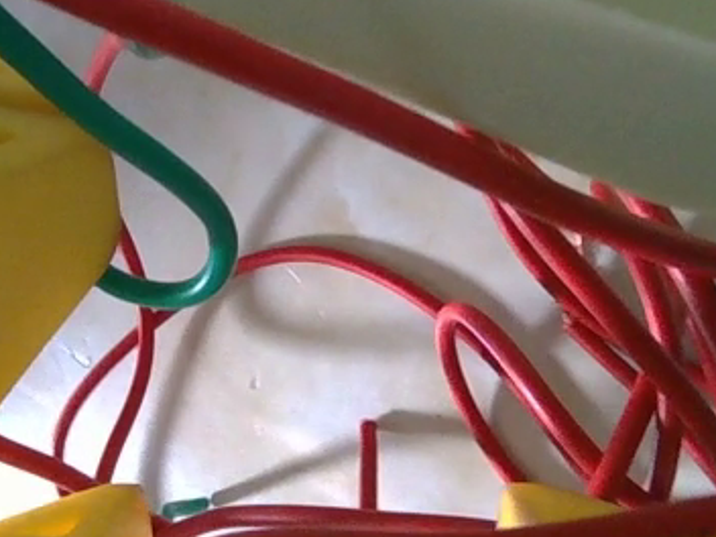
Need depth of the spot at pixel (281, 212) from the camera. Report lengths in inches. roughly 6.3 inches
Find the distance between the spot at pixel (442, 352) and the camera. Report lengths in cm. roughly 14.4 centimeters
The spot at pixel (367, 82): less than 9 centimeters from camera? yes
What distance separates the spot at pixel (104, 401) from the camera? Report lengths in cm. roughly 18.1 centimeters
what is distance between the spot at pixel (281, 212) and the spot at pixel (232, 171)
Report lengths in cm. roughly 1.5 centimeters
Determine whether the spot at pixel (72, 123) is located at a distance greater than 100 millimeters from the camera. no
